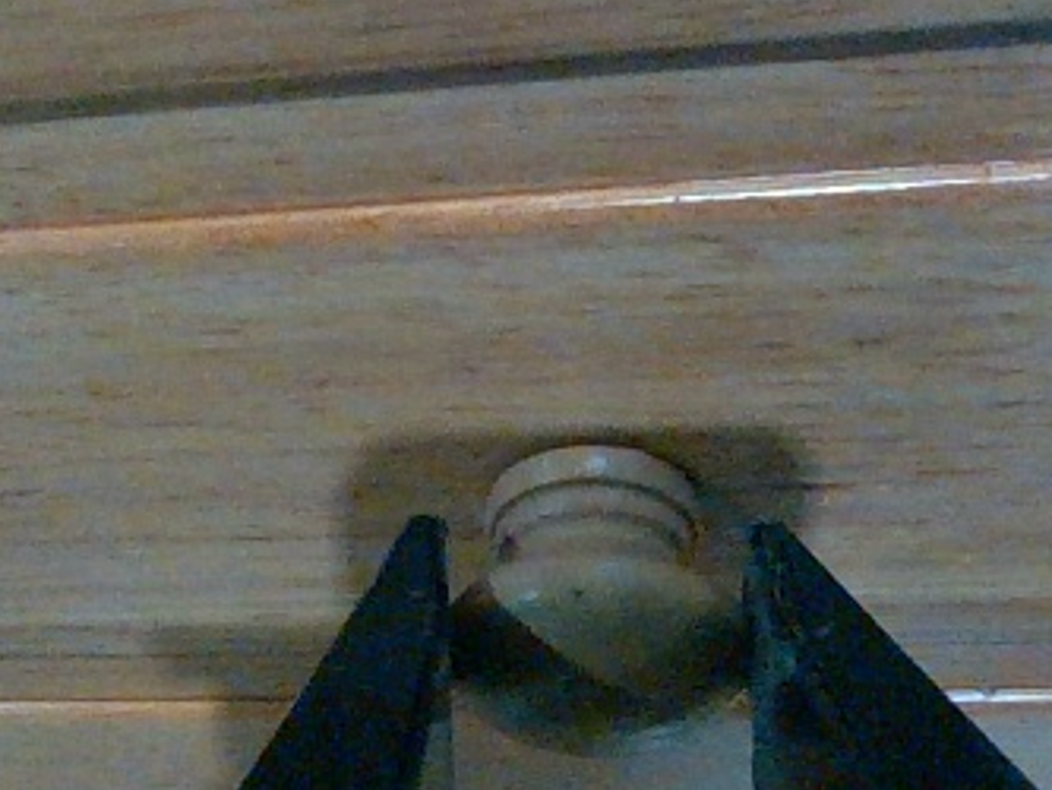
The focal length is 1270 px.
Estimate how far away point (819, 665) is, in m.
0.08
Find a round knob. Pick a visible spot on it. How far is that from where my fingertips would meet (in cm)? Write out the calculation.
Where the fingertips would meet: at (589, 568), depth ≈ 10.2 cm
Round knob: at (595, 639), depth ≈ 9.4 cm
Ahead = object depth - fingertip depth = 9.4 - 10.2 = -0.8 cm
Right of the fingertips ≈ 0.0 cm
Down from the fingertips ≈ 0.4 cm
Total distance = √(ahead² + right² + down²) = √((-0.8)² + 0.0² + 0.4²) = 0.9 cm
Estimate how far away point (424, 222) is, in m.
0.09
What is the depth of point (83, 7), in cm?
7.8
